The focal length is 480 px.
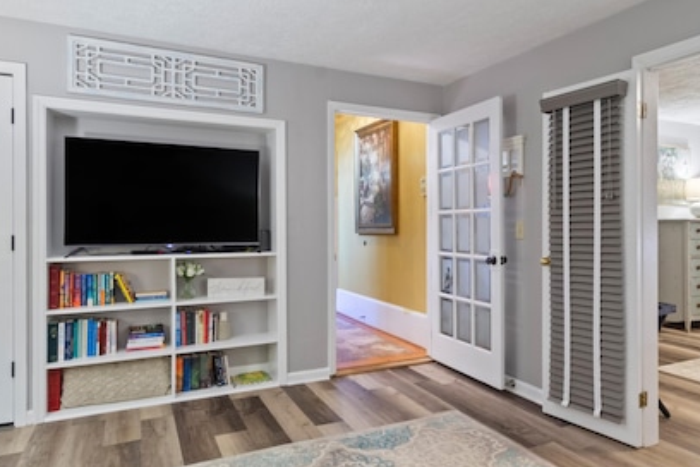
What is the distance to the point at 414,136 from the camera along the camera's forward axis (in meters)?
4.77

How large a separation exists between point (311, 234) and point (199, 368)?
1.23 m

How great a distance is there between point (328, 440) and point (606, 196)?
6.72ft

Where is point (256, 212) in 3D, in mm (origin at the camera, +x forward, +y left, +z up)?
(3615, 675, 159)

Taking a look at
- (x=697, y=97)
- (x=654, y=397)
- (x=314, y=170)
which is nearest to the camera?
(x=654, y=397)

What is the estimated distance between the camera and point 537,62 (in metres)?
3.19

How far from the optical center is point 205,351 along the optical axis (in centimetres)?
350

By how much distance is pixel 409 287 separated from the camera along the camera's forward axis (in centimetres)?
488

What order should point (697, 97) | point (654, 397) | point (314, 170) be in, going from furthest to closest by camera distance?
point (697, 97), point (314, 170), point (654, 397)

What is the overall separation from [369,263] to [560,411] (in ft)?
9.95

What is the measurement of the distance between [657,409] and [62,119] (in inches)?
160

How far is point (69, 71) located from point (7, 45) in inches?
12.8

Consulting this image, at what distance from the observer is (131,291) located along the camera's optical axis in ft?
11.2

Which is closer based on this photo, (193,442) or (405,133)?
(193,442)

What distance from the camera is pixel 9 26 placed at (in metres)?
2.99

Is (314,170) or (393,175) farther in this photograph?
(393,175)

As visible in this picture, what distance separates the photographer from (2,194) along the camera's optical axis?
2.98 metres

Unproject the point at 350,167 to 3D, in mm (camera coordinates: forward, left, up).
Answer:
(6067, -32, 833)

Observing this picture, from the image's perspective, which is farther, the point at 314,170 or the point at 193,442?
the point at 314,170

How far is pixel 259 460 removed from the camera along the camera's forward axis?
96.5 inches

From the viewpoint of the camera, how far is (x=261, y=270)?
3.81 meters

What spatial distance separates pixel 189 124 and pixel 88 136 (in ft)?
2.08

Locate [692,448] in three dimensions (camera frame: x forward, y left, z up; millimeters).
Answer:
(2423, -1814, -1139)
